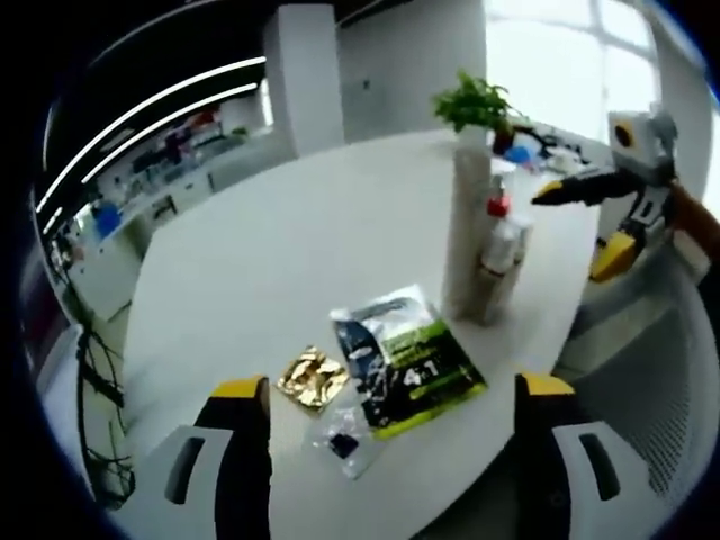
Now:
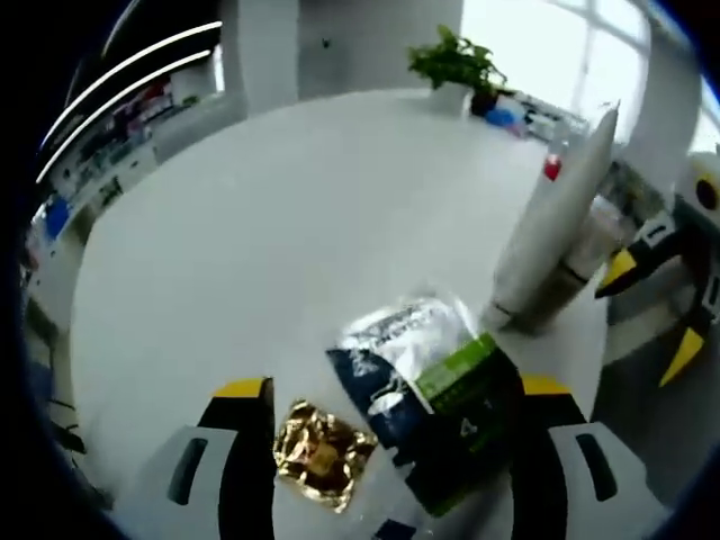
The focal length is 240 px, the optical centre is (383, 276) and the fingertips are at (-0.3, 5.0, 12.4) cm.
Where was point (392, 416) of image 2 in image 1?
[363, 361]
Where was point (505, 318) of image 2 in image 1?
[452, 307]
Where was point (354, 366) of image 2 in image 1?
[347, 330]
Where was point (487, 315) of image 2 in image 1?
[443, 307]
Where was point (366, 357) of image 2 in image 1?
[354, 326]
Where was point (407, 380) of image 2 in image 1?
[378, 341]
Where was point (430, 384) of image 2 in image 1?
[392, 346]
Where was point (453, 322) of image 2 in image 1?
[419, 310]
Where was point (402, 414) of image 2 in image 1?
[369, 361]
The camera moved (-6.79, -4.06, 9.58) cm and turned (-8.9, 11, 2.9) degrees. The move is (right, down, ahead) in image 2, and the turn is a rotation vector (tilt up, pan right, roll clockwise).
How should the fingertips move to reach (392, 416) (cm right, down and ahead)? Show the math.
Same point in image 1: (363, 361)
Lens distortion: too large to triangulate
Depth ≈ 13.7 cm
Right of the camera ≈ 0.6 cm
Down from the camera ≈ 9.1 cm
Offset = (right, down, depth) − fingertips = (0.6, 9.1, 13.7) − (-0.3, 5.0, 12.4) = (0.9, 4.1, 1.3) cm
Between the fingers? no
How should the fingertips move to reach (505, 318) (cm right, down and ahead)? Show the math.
Same point in image 1: (452, 307)
Lens distortion: too large to triangulate
Depth ≈ 16.4 cm
Right of the camera ≈ 9.3 cm
Down from the camera ≈ 3.2 cm
Offset = (right, down, depth) − fingertips = (9.3, 3.2, 16.4) − (-0.3, 5.0, 12.4) = (9.6, -1.8, 4.0) cm
Between the fingers? no
